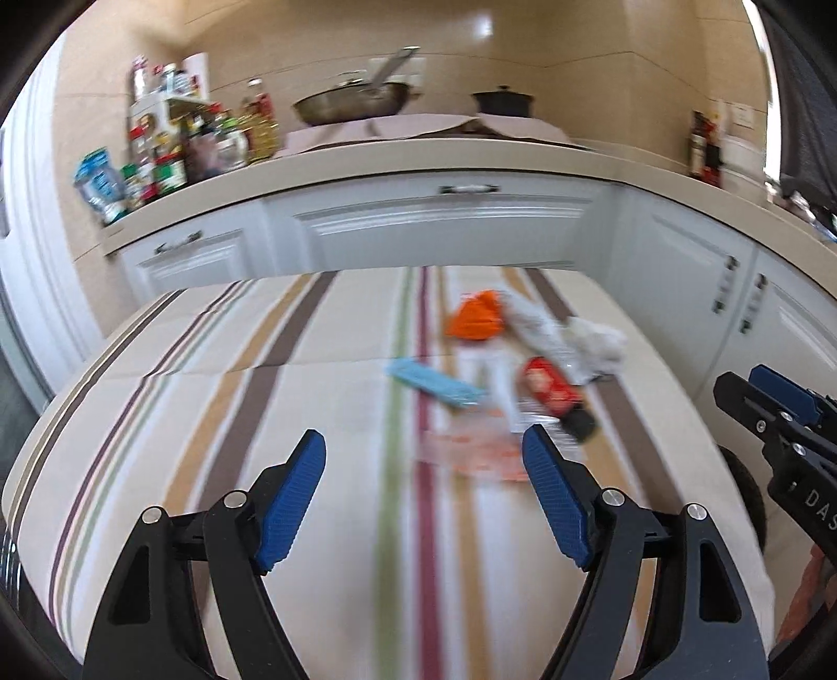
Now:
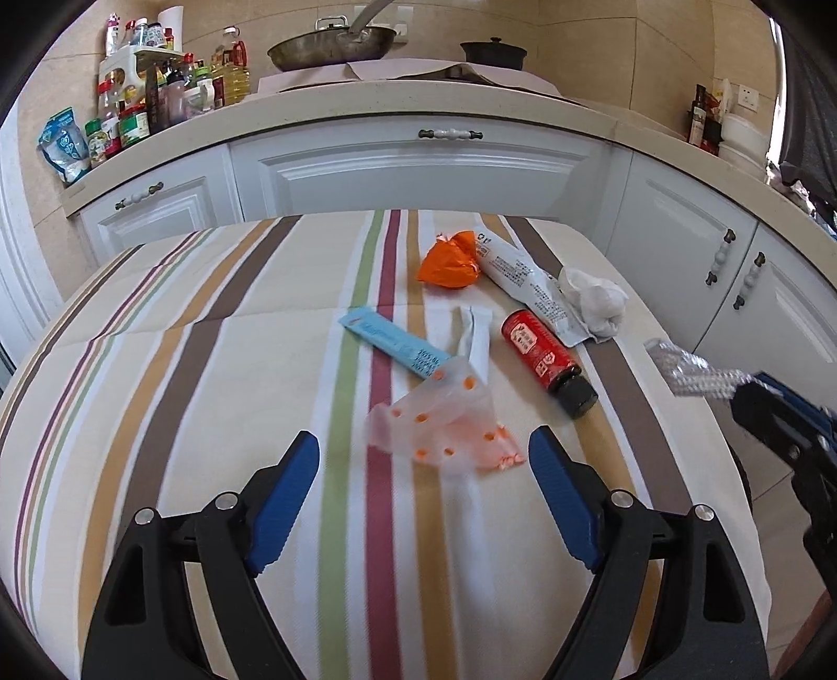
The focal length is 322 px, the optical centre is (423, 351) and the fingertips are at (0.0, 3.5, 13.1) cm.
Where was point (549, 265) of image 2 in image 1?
[560, 315]
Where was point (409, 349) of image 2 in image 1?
[448, 388]
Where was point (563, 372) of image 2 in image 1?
[573, 406]
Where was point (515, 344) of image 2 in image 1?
[531, 385]
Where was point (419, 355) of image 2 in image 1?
[456, 393]
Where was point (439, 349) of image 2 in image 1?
[472, 387]
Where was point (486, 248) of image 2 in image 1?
[506, 303]
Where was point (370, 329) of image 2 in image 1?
[413, 375]
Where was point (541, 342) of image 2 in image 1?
[553, 382]
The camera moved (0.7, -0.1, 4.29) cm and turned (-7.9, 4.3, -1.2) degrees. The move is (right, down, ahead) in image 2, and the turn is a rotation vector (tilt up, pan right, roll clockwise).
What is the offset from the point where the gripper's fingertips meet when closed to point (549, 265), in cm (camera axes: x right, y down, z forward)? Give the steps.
Same point in image 1: (560, 315)
Lens distortion: too large to triangulate
Depth by eye ~ 27.8 cm
Right of the camera ~ 11.8 cm
Down from the camera ~ -8.0 cm
From the fingertips = (right, down, depth) - fingertips = (11.8, -8.0, 27.8) - (0.0, 3.5, 13.1) = (11.8, -11.5, 14.7) cm
Between the fingers? no
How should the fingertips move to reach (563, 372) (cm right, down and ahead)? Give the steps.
Same point in image 1: (573, 406)
Lens distortion: too large to triangulate
Depth by eye ~ 15.7 cm
Right of the camera ~ 7.4 cm
Down from the camera ~ 1.1 cm
From the fingertips = (right, down, depth) - fingertips = (7.4, 1.1, 15.7) - (0.0, 3.5, 13.1) = (7.4, -2.4, 2.6) cm
Between the fingers? no
